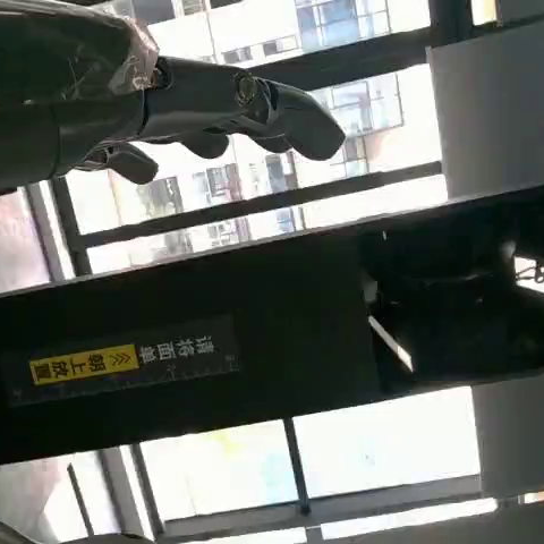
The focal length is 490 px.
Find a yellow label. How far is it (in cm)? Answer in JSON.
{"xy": [104, 362], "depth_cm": 39.6}
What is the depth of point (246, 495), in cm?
265.9
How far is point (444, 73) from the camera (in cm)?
187.3
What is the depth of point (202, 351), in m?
0.387
